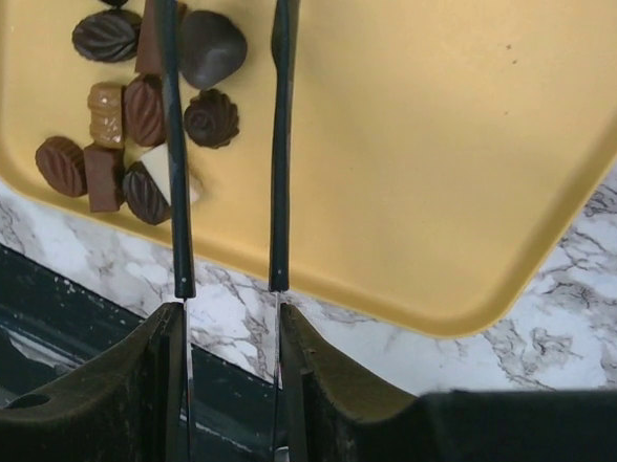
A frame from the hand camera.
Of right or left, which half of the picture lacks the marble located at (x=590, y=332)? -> left
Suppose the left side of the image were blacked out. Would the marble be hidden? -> no
